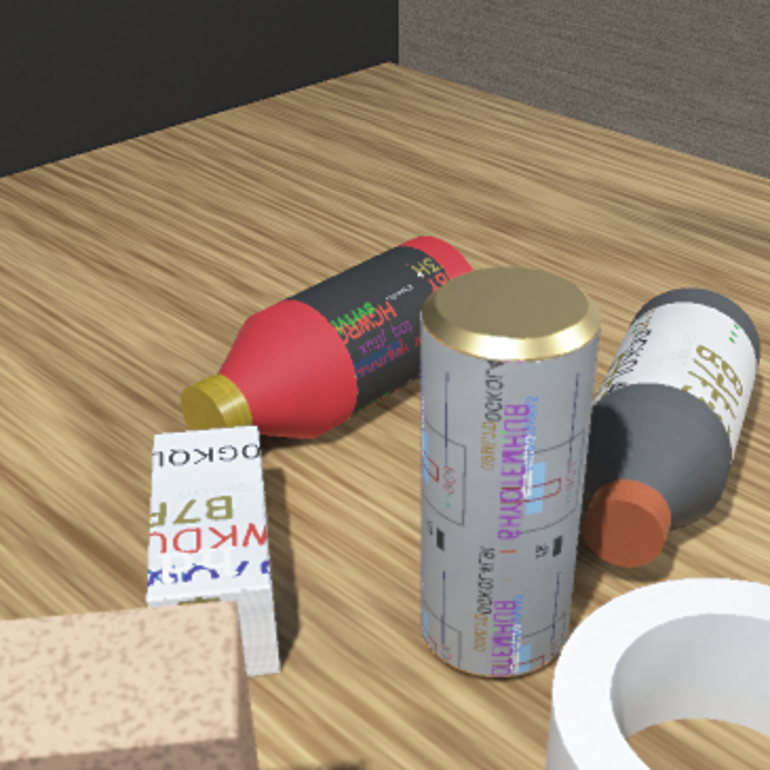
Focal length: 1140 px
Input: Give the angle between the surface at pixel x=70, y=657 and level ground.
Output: Approx. 0°.
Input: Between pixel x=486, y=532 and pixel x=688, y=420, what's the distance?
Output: Approx. 11.3 centimetres.
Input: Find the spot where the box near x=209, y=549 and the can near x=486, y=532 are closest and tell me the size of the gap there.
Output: Approx. 5.1 centimetres.
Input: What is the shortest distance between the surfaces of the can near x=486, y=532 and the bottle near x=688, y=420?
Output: Approx. 1.4 centimetres.
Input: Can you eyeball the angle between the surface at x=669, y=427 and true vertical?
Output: Approx. 56°.
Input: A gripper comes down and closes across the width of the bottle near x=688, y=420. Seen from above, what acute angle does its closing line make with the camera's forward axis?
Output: Approx. 68°.
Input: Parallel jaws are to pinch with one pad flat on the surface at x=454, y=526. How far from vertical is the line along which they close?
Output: Approx. 90°.
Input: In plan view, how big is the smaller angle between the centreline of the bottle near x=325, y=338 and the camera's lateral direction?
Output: Approx. 47°.
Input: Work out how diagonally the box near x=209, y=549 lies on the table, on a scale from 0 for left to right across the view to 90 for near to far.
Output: Approx. 82°.
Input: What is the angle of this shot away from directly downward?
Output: Approx. 58°.
